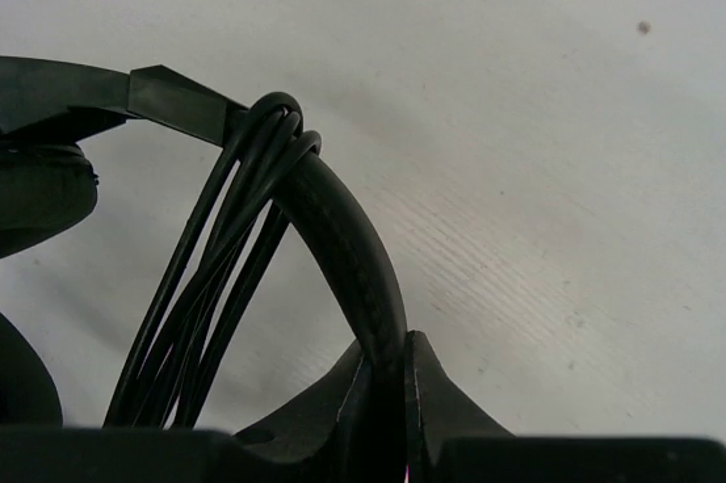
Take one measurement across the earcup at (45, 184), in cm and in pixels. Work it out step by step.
Actual span: about 2.4 cm
Edges: (45, 147), (45, 239)
Span in pixels = 239 - 147 = 92 px
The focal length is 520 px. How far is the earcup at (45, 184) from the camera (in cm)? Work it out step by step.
Depth = focal length * actual span / span in pixels = 520 * 2.4 / 92 = 13.6 cm
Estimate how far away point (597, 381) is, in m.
0.273
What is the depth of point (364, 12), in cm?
26.4
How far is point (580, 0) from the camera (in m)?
0.267
